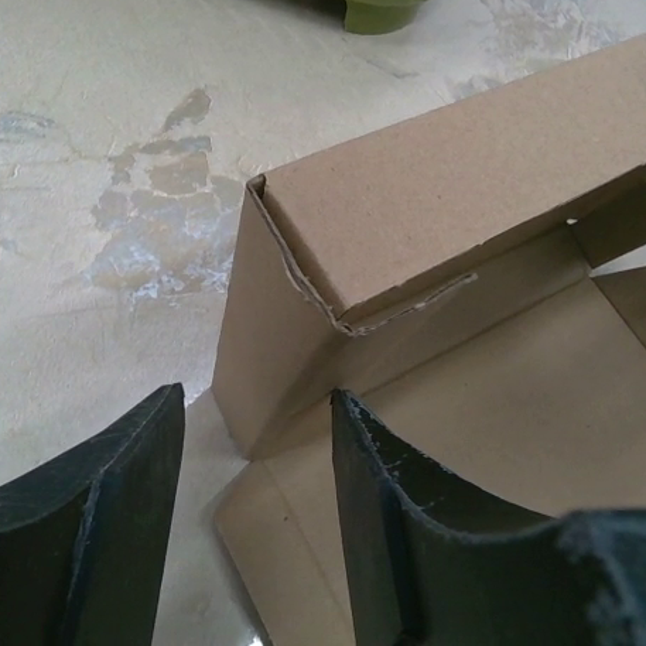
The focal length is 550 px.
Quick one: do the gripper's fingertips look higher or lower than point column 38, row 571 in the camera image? Higher
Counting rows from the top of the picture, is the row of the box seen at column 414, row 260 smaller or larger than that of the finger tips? Smaller
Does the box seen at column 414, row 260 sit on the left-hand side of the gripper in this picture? Nope
